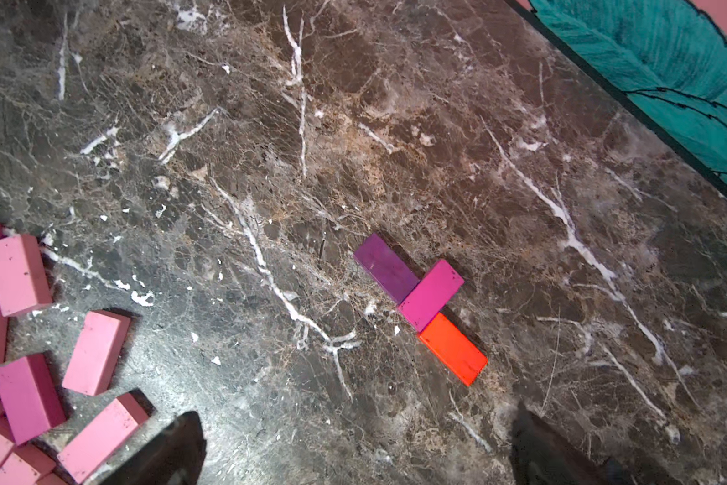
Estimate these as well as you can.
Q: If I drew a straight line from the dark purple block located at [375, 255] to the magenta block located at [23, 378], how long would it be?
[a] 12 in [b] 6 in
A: a
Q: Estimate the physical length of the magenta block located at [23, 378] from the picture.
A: 2 in.
